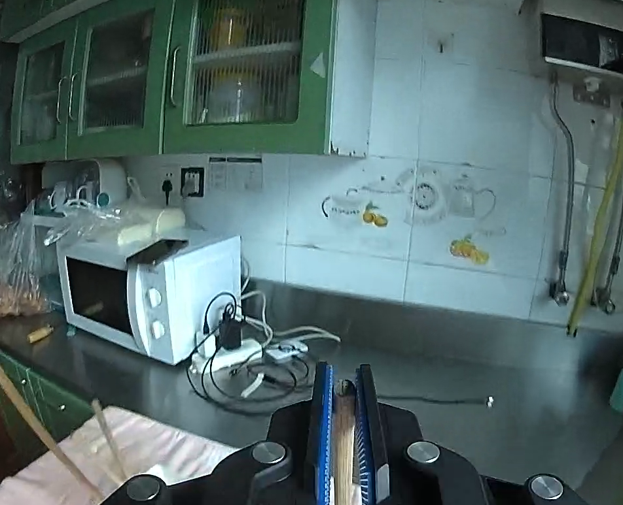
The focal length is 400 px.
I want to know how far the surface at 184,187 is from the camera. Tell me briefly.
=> Roughly 1175mm from the viewpoint.
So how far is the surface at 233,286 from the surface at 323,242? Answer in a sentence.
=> I'd say 264mm.
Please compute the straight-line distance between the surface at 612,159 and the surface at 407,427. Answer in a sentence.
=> That's roughly 983mm.
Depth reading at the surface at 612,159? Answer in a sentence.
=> The surface at 612,159 sits about 739mm away.
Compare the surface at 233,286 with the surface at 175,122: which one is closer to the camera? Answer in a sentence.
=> It's the surface at 175,122.
